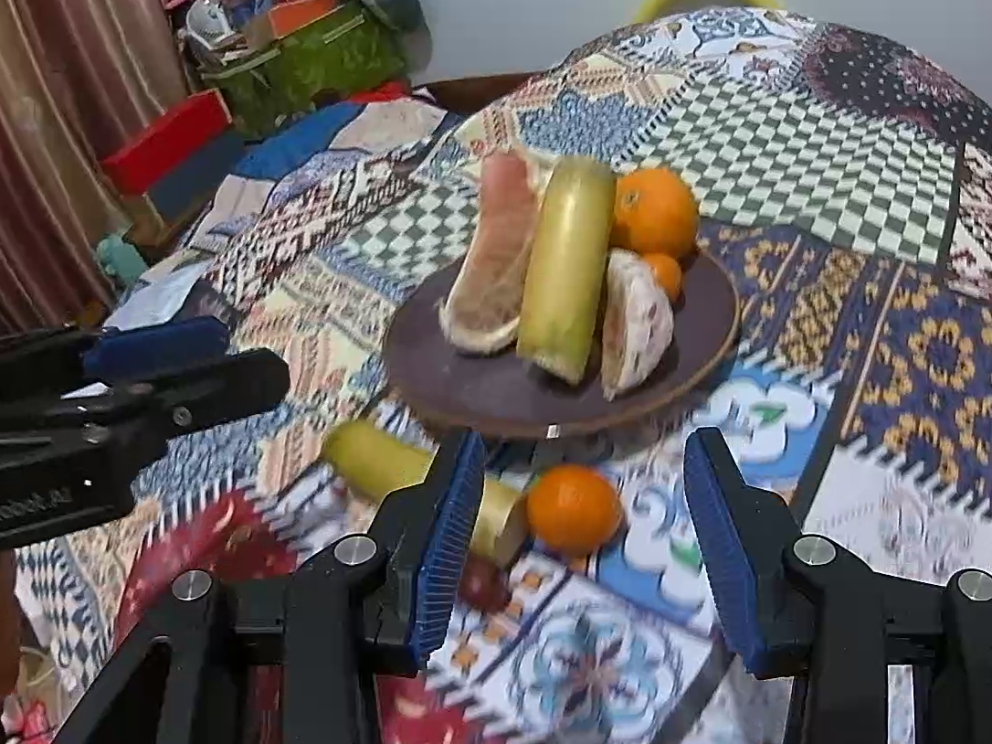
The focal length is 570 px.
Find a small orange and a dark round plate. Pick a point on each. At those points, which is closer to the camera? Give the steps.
Small orange: at (573, 507), depth ≈ 20.2 cm
Dark round plate: at (501, 396), depth ≈ 27.6 cm
Depths: 20.2 < 27.6
Closer: small orange
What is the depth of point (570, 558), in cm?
21.3
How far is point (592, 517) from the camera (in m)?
0.202
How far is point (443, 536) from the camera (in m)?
0.084
